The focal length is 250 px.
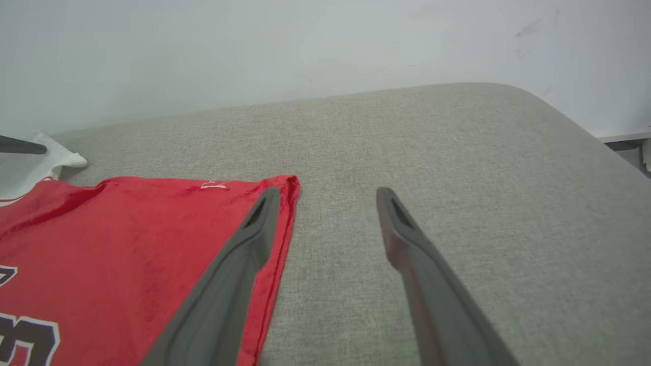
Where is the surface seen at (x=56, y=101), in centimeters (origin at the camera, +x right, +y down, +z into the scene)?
(-58.9, -17.1, 51.8)

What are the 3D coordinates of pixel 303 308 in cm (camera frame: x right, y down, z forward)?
(-1.3, 7.9, 15.3)

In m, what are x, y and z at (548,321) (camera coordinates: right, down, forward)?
(0.130, 0.082, 0.138)

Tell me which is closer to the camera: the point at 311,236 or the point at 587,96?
the point at 311,236

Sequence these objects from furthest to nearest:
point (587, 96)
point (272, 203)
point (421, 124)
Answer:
point (587, 96) → point (421, 124) → point (272, 203)

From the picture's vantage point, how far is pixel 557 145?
248 mm

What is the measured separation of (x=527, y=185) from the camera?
0.208m

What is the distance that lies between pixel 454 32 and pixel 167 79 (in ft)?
1.868

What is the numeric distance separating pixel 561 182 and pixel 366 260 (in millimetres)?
189

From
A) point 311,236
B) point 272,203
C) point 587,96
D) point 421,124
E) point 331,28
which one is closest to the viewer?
point 272,203

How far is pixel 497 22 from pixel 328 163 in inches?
18.54

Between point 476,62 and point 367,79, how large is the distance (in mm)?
225

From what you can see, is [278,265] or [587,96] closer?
[278,265]

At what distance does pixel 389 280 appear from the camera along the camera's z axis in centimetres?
16.0

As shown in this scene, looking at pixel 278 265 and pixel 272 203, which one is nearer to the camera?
pixel 272 203

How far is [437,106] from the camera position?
0.316m

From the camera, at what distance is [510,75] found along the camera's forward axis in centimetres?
52.0

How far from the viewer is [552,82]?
0.530 m

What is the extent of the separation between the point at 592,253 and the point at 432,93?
25.8 cm

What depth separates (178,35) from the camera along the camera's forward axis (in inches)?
17.52

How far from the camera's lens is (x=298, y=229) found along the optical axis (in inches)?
7.53

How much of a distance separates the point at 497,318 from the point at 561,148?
0.207 m

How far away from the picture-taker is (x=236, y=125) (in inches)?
12.73
